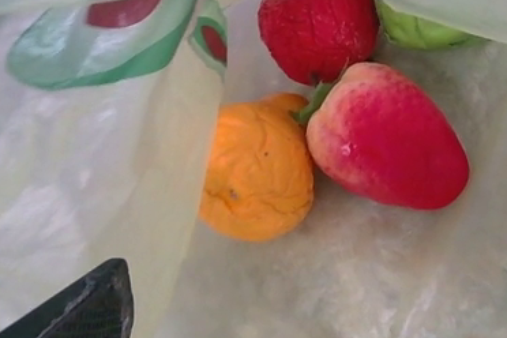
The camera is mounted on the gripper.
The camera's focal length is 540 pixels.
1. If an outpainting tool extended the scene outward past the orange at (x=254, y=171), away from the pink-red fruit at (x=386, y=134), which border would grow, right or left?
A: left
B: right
A
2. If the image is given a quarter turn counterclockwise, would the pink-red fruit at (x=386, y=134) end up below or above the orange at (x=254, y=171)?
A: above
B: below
A
